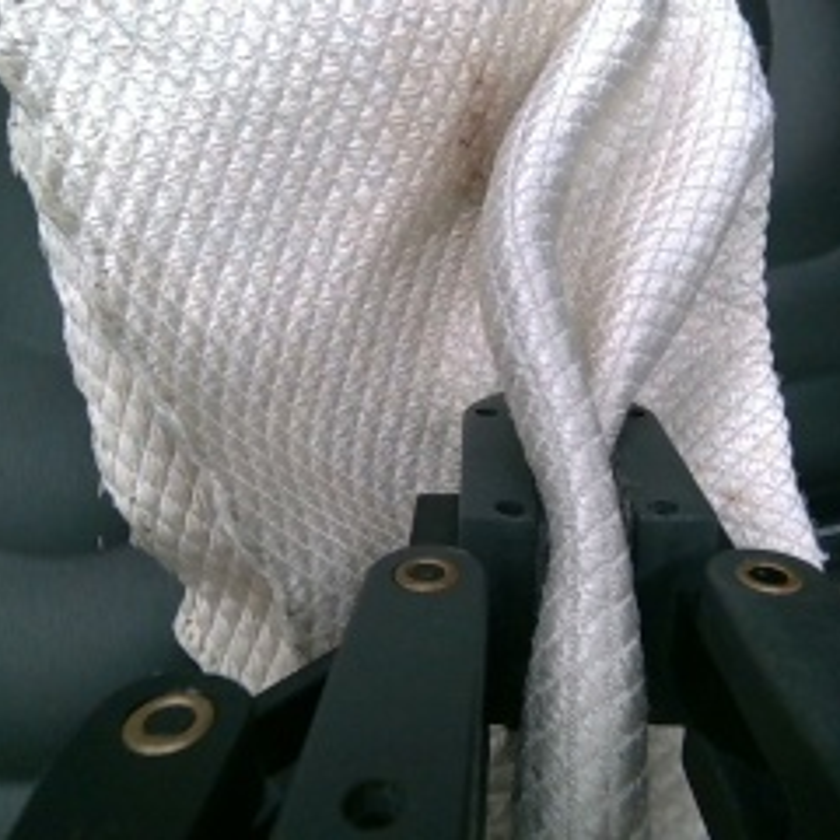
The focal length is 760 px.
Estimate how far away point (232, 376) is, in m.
0.11
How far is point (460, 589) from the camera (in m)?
0.07
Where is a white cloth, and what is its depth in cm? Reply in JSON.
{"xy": [400, 208], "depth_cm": 11.9}
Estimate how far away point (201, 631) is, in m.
0.13
